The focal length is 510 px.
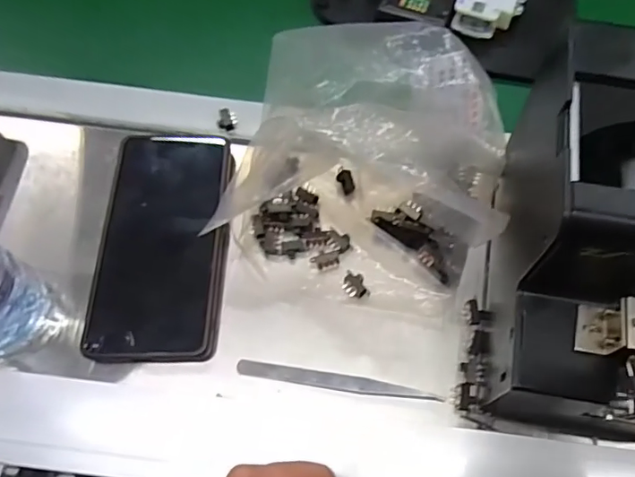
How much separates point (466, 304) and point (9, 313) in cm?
28.5

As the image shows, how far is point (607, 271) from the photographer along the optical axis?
9.70 inches

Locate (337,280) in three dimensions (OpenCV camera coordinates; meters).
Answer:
(0.015, 0.029, 0.353)

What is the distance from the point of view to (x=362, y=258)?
358 mm

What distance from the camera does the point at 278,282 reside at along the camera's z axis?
14.02 inches

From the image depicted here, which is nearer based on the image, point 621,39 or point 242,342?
point 621,39

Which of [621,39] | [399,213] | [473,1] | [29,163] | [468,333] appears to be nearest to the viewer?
[621,39]

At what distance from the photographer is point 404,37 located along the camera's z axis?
0.33m

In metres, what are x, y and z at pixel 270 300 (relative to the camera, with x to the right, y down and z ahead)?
(-0.030, 0.043, 0.352)

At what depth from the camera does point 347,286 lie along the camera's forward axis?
1.131 feet

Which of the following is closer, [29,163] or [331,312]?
[331,312]

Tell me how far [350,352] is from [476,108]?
0.20 meters

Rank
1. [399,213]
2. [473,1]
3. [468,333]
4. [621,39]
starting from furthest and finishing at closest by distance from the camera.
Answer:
[473,1] → [399,213] → [468,333] → [621,39]

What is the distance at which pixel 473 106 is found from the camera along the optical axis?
1.188ft

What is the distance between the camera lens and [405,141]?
0.951ft

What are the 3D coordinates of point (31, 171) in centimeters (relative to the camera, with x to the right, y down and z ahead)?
(-27.2, -6.3, 53.8)

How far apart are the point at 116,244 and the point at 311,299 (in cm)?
13.4

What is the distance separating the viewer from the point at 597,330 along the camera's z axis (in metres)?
0.24

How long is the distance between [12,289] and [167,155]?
0.13m

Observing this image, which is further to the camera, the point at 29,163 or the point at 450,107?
the point at 29,163

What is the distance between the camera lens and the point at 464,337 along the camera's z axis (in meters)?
0.32

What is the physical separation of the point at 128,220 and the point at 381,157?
0.612 feet
